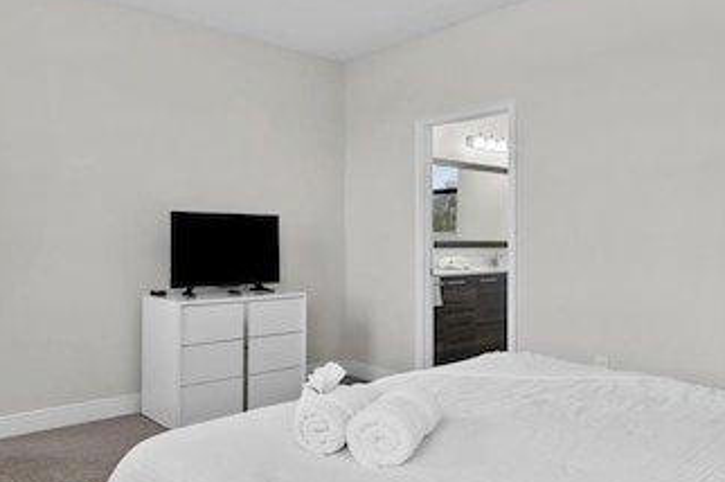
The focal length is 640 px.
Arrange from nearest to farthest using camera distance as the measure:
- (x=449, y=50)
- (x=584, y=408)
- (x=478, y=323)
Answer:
(x=584, y=408) → (x=449, y=50) → (x=478, y=323)

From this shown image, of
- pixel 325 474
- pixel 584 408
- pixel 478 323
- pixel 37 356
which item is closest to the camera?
pixel 325 474

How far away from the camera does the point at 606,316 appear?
3527 millimetres

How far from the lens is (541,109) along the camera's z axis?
3.82 metres

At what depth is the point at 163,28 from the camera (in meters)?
4.01

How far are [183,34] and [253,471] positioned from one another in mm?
3378

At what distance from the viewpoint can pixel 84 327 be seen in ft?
12.1

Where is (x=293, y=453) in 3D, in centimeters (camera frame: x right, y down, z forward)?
(-18, 54, 162)

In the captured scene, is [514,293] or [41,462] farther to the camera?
[514,293]

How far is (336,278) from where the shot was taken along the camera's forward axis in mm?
5059

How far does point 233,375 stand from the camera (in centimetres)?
383

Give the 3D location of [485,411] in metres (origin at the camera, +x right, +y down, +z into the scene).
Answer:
(0.37, 0.53, 2.02)

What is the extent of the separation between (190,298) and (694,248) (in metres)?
2.70

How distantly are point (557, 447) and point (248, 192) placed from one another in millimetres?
3177

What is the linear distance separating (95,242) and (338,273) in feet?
6.50

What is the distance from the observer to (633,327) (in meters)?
3.42

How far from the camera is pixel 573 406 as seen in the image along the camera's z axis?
6.95 ft

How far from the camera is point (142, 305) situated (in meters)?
3.92

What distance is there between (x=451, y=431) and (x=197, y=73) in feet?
10.5

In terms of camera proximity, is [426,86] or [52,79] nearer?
[52,79]

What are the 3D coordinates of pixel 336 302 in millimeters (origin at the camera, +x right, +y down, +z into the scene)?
(-228, 492, 5064)

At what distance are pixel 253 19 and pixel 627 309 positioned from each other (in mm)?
2836

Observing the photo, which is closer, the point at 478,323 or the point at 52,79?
the point at 52,79
